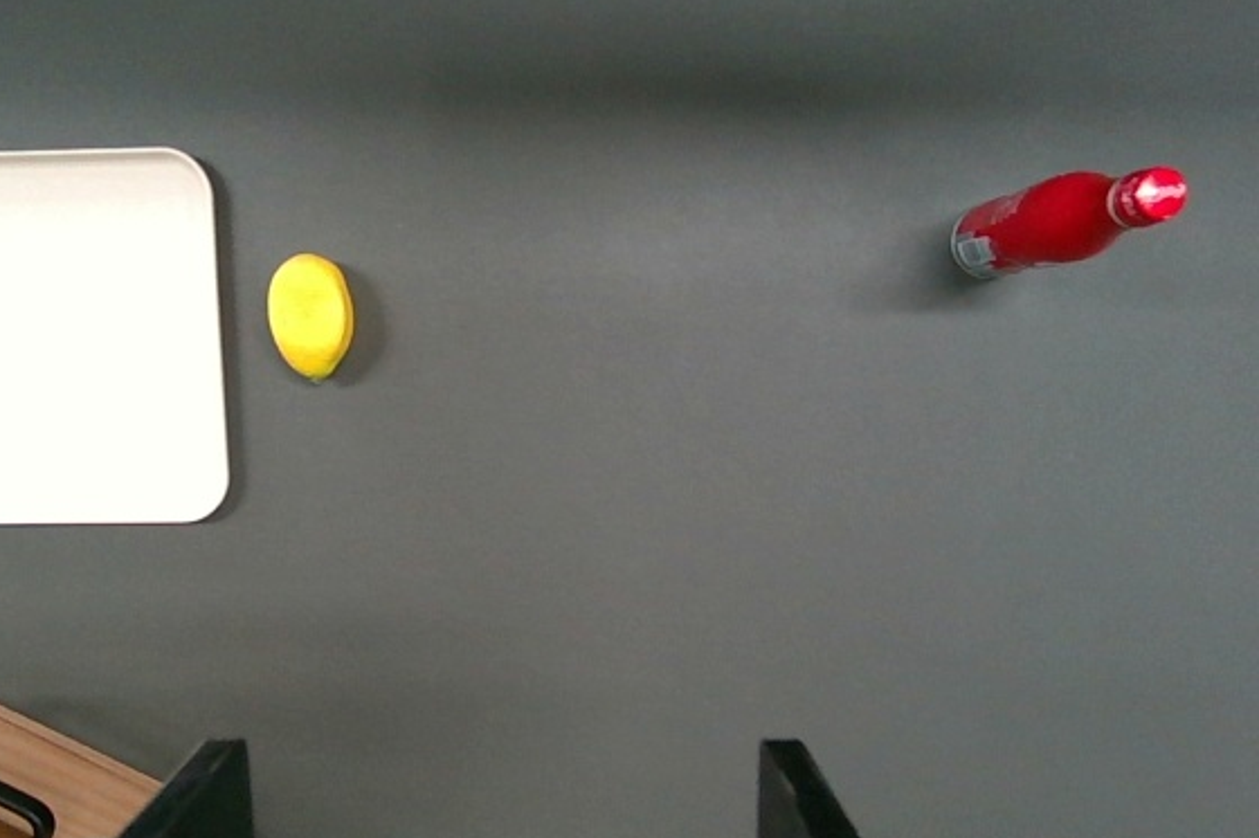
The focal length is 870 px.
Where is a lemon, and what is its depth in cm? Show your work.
Position in the image: (311, 313)
Endpoints: (310, 254), (310, 378)
Size in pixels = 378 - 254 = 124 px
True size ≈ 8.5 cm
Depth = focal length × true size / size in pixels = 870 × 8.5 / 124 = 59.6 cm
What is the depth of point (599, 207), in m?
0.617
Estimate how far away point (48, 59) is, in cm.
60.8
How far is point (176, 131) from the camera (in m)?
0.613
